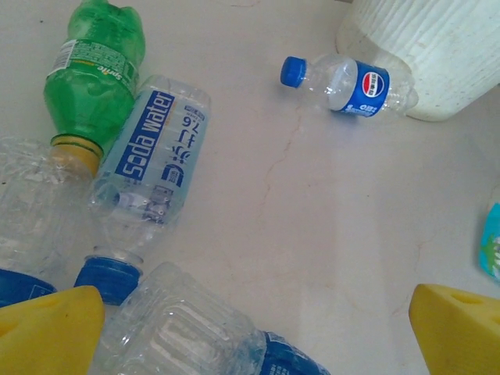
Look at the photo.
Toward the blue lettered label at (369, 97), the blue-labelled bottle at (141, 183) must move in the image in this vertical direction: up.
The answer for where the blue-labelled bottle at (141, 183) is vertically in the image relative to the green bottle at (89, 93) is down.
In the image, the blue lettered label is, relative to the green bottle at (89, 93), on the right.
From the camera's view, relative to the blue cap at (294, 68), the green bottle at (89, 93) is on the left.
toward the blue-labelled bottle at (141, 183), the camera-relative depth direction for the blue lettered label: closer
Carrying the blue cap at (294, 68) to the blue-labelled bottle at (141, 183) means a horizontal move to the left in the frame.
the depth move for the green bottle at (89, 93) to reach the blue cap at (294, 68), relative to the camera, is farther
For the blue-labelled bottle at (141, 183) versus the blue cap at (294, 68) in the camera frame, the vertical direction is down.
